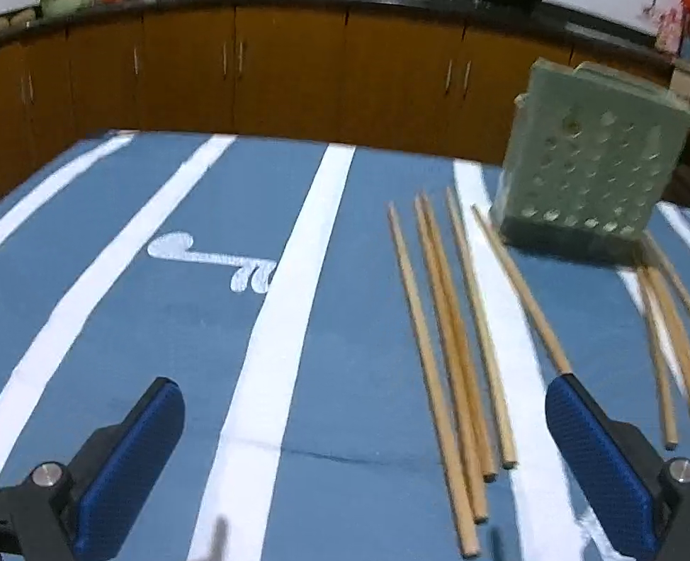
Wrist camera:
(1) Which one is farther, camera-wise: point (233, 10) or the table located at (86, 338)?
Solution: point (233, 10)
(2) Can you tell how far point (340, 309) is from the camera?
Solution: 0.26m
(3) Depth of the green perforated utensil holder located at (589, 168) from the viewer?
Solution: 0.27m
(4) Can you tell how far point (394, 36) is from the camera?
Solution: 1.23m
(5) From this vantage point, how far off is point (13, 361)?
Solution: 0.20m
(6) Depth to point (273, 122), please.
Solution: 1.47m
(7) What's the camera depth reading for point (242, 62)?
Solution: 1.33m
